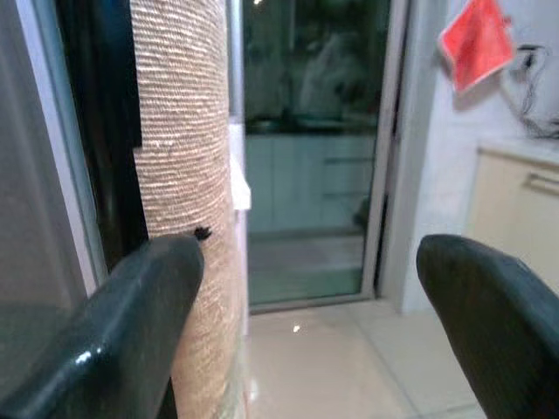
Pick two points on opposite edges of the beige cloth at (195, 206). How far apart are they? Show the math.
Real size: about 2.7 cm
Edge pixels: (144, 210), (230, 205)
Size in the image = sqrt((230 - 144)^2 + (210 - 205)^2) = 86 px
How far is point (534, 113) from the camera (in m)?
1.21
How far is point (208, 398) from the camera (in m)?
0.14
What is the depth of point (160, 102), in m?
0.10
